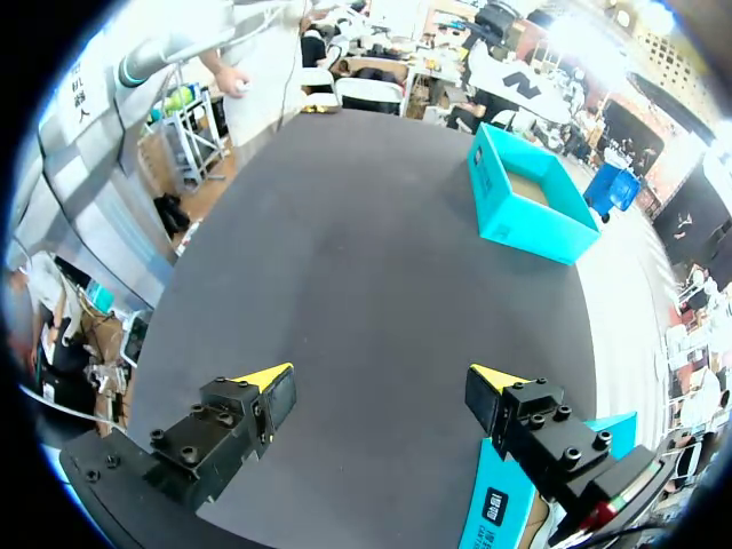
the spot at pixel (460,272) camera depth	0.45 m
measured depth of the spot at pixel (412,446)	0.29 m
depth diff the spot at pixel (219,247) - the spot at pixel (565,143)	-2.51 m
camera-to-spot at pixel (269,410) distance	0.08 m
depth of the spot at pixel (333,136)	0.65 m
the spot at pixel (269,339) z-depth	0.34 m
